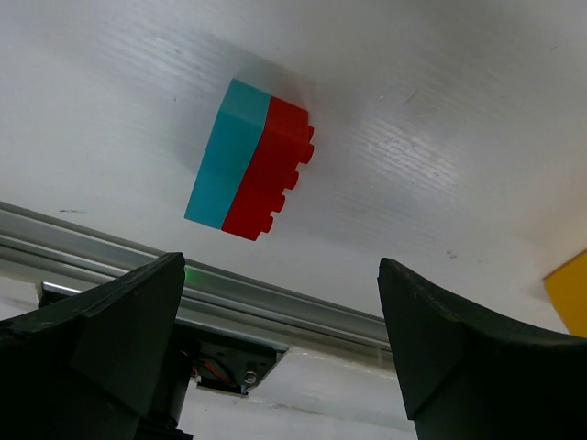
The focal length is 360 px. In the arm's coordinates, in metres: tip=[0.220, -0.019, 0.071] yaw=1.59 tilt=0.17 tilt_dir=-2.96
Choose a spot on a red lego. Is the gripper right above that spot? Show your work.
Red lego: at (284, 147)
Going straight down, the gripper lands at: (283, 210)
Offset right in the picture ≈ 0.001 m
Offset up in the picture ≈ 0.036 m
Picture right, in the arm's axes = (cos(yaw), sin(yaw)) = (cos(1.59), sin(1.59)) = (-0.019, 1.000)
Picture up, in the arm's axes = (-sin(yaw), cos(yaw)) = (-1.000, -0.019)
Move = offset right × picture right + offset up × picture up = 0.001 × (-0.019, 1.000) + 0.036 × (-1.000, -0.019) = (-0.036, 0.000) m
New position = tip + move = (0.220, -0.019) + (-0.036, 0.000) = (0.184, -0.019) m
Length of the move = √((-0.036)² + 0.000²) = 0.036 m
Lined up (within 0.02 m)? 0.036 ≥ 0.02, so no
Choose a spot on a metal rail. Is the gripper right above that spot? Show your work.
Metal rail: at (43, 247)
Going straight down, the gripper lands at: (283, 210)
Offset right in the picture ≈ -0.176 m
Offset up in the picture ≈ -0.073 m
Picture right, in the arm's axes = (cos(yaw), sin(yaw)) = (cos(1.59), sin(1.59)) = (-0.019, 1.000)
Picture up, in the arm's axes = (-sin(yaw), cos(yaw)) = (-1.000, -0.019)
Move = offset right × picture right + offset up × picture up = -0.176 × (-0.019, 1.000) + (-0.073) × (-1.000, -0.019) = (0.076, -0.175) m
New position = tip + move = (0.220, -0.019) + (0.076, -0.175) = (0.296, -0.194) m
Length of the move = √(0.076² + (-0.175)²) = 0.191 m
Lined up (within 0.02 m)? 0.191 ≥ 0.02, so no
